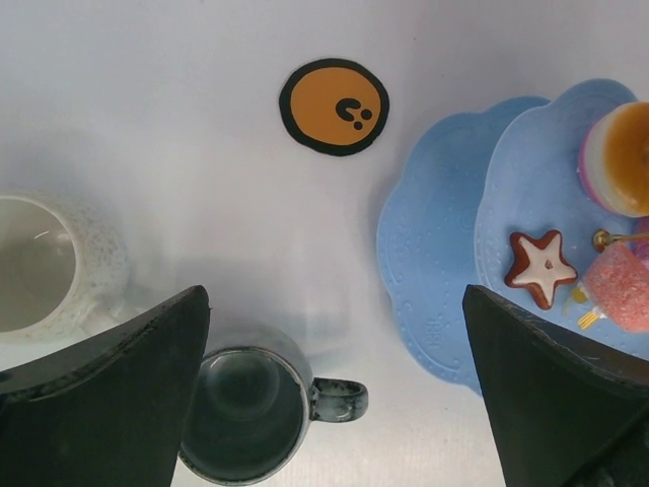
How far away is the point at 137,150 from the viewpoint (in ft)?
1.09

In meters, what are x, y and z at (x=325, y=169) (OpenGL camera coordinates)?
(0.001, 0.060, -0.355)

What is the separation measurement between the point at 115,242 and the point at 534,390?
257 millimetres

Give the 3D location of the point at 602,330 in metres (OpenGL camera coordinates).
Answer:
(0.179, -0.056, -0.270)

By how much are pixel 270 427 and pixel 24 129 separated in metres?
0.28

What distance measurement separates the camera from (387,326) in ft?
1.17

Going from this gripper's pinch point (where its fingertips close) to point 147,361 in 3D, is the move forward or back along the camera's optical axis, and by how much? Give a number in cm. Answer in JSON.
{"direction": "back", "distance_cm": 4.8}

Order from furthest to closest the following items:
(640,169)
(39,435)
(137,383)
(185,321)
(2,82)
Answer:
1. (2,82)
2. (640,169)
3. (185,321)
4. (137,383)
5. (39,435)

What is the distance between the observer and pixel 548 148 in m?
0.27

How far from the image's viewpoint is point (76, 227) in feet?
0.81

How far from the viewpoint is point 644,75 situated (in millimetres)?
412

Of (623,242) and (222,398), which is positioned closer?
(623,242)

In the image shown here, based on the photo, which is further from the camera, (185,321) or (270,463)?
(270,463)

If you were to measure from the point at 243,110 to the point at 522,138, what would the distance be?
0.684 ft

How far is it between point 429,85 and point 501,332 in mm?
309

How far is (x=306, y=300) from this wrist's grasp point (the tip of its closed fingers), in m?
0.20

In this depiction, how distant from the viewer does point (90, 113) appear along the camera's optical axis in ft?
1.08

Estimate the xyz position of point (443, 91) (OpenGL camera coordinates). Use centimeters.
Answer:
(10.4, 13.3, -37.6)

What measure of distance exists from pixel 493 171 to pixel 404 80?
155 mm

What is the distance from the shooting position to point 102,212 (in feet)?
1.07

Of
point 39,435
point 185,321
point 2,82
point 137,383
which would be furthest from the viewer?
point 2,82

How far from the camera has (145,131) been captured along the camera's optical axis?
0.34 m

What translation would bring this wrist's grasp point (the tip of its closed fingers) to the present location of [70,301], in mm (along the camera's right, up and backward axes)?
(-143, -14, -92)

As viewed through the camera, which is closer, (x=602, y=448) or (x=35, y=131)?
(x=602, y=448)

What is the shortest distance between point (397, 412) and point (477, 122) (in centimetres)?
25.0

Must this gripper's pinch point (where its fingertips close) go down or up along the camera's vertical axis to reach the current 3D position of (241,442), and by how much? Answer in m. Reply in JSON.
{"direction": "down", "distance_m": 0.117}

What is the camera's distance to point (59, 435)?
0.232 feet
